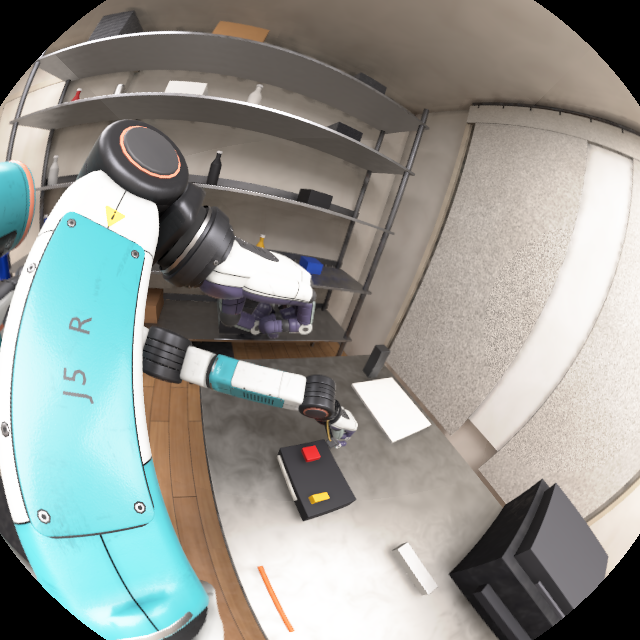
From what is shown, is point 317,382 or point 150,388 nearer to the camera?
point 317,382

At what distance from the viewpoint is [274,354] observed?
2.089 meters

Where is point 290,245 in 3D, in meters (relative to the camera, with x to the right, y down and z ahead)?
(-0.243, -0.613, 1.834)

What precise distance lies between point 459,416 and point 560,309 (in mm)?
868

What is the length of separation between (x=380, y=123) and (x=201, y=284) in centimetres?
196.2

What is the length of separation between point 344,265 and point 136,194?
214.6cm

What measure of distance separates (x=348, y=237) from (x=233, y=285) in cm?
186.4

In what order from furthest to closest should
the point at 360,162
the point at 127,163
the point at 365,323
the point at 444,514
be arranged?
the point at 365,323
the point at 360,162
the point at 444,514
the point at 127,163

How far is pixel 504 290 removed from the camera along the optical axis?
0.982m

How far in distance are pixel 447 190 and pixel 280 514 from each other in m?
1.896

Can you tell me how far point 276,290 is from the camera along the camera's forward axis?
0.175 metres

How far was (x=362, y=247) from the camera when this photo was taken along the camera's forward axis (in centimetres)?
211.7

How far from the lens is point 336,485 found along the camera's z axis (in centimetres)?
42.5

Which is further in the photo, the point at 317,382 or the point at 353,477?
the point at 353,477

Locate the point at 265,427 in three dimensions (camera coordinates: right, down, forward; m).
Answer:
(-0.154, 0.304, 0.596)

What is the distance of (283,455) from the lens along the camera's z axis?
0.463m

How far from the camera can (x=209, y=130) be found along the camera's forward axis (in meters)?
1.088

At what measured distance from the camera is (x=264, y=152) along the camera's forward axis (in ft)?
4.391

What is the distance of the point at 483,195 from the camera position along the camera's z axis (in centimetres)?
103.4

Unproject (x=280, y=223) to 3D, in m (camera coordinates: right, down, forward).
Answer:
(-0.310, -0.758, 1.699)

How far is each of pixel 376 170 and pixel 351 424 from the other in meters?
1.786

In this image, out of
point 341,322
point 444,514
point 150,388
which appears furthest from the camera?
point 341,322

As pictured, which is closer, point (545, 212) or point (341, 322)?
point (545, 212)
